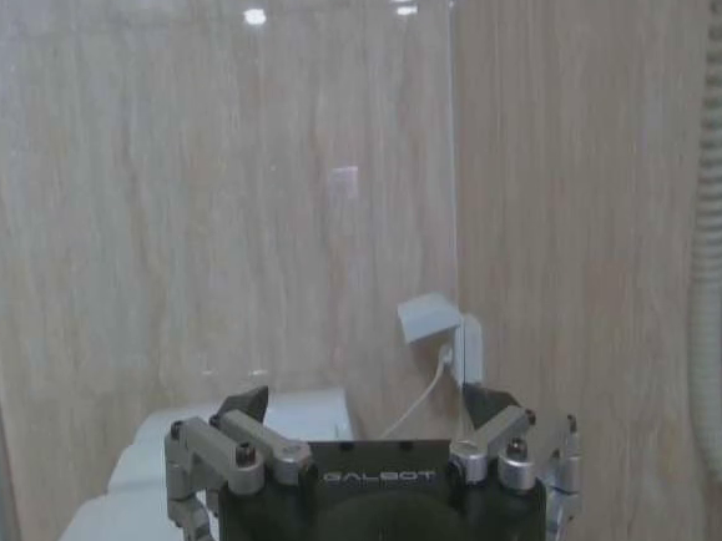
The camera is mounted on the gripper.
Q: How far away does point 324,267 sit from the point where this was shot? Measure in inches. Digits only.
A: 36.2
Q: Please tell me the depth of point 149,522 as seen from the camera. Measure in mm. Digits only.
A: 583
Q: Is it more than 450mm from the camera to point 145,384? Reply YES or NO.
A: YES
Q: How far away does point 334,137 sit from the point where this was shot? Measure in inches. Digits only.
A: 35.1
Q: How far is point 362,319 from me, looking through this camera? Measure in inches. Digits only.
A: 37.0
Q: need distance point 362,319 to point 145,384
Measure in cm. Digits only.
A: 51.5
